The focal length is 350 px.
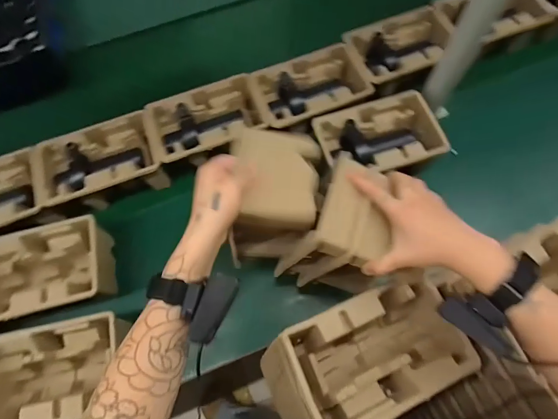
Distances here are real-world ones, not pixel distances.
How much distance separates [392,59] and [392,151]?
22.5cm

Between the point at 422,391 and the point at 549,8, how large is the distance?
80.8 cm

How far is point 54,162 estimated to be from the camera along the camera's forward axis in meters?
0.704

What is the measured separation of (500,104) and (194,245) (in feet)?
3.373

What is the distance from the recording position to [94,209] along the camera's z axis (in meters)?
0.729

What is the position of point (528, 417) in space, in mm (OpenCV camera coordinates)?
(315, 262, 446)

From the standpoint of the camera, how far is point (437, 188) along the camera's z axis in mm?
1235

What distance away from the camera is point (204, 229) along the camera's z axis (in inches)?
14.89

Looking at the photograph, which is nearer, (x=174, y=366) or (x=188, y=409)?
(x=174, y=366)

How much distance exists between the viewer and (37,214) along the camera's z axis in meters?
0.651

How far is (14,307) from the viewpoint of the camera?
583mm

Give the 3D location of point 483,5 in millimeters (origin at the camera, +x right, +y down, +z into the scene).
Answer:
(299, -299, 499)

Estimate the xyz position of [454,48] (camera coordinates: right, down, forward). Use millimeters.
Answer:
(299, -275, 584)

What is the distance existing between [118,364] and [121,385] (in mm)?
19

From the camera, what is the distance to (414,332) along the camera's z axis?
0.542 metres

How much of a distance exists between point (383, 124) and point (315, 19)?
565 mm

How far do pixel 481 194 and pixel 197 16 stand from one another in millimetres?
1041

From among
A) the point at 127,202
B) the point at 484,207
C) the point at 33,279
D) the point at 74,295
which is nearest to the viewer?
the point at 74,295

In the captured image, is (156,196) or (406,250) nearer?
(406,250)

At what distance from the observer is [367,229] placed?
43.6 cm

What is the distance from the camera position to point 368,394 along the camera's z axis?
45.3 centimetres

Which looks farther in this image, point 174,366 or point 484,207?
point 484,207

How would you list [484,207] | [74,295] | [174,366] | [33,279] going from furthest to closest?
[484,207] → [33,279] → [74,295] → [174,366]
